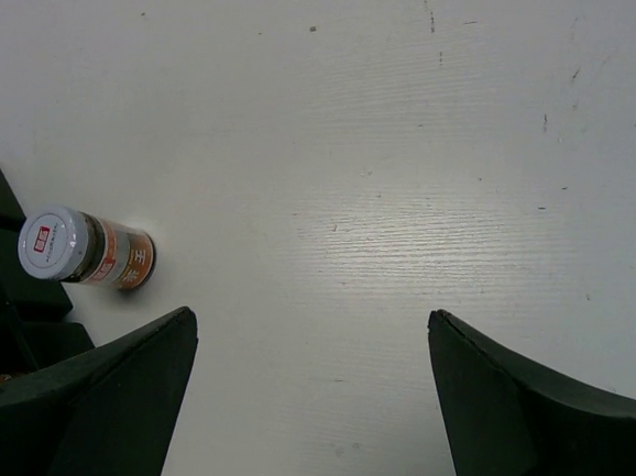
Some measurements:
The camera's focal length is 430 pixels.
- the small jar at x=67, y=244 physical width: 5.7cm
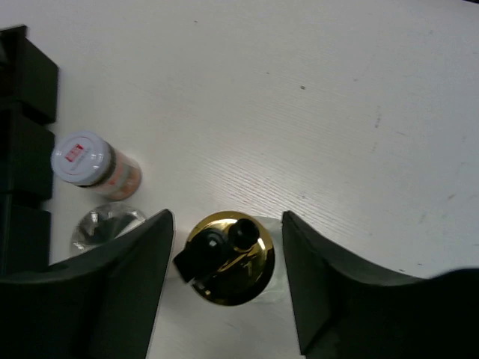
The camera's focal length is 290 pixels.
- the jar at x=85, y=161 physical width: 5.7cm
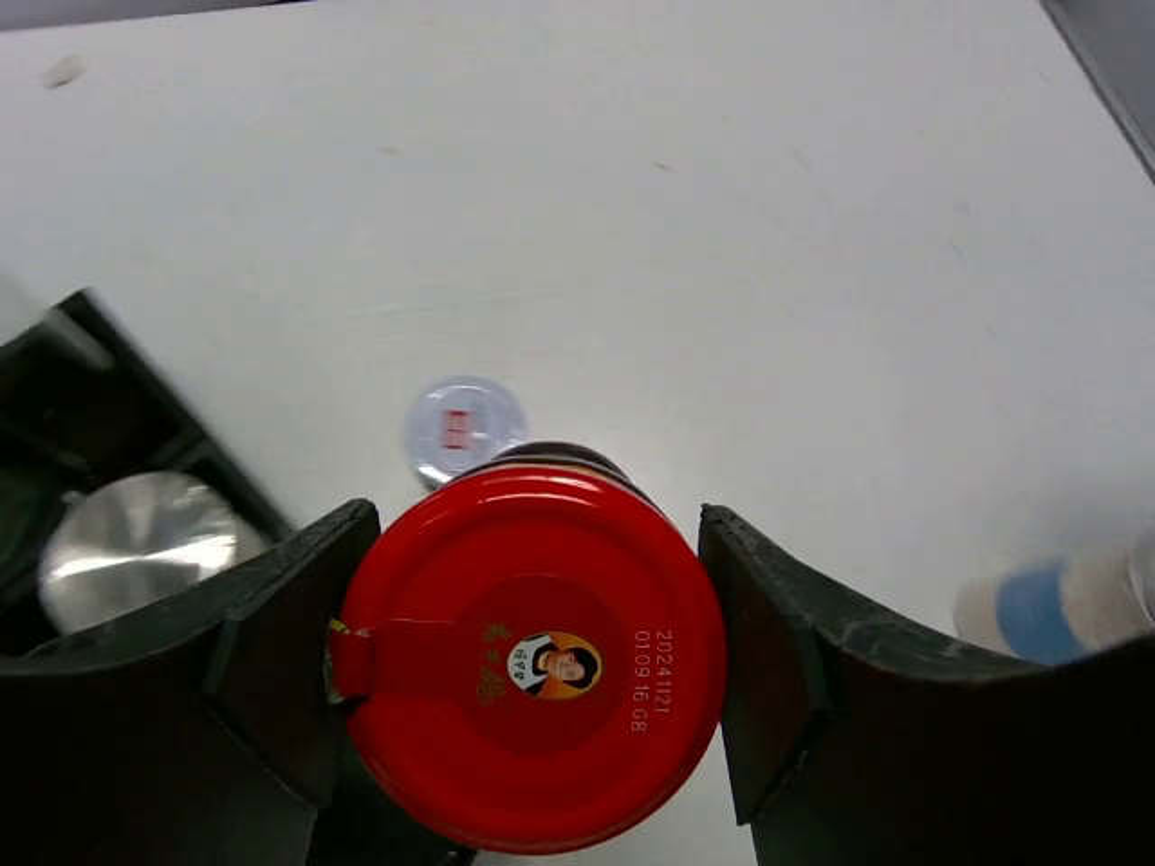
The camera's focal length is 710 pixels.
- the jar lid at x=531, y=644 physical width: 6.0cm
